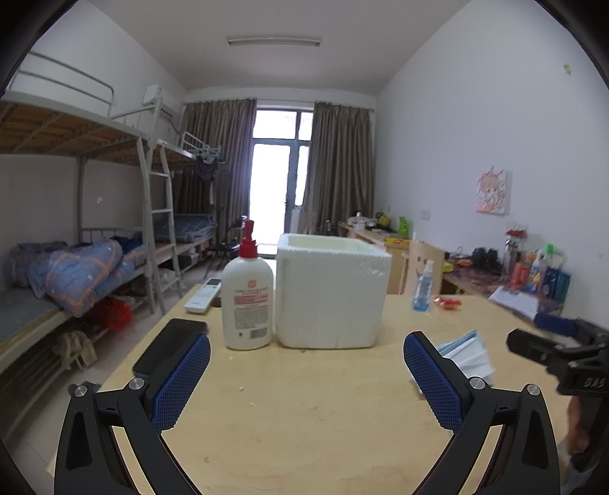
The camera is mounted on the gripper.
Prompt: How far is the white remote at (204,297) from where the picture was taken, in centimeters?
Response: 47.1 centimeters

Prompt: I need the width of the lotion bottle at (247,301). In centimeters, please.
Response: 7.5 centimeters

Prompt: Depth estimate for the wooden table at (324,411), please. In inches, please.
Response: 9.3 inches

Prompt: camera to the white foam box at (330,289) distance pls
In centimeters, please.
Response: 33.9 centimeters

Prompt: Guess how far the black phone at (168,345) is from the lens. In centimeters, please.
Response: 30.0 centimeters

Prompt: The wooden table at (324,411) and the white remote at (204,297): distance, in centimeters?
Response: 35.1 centimeters

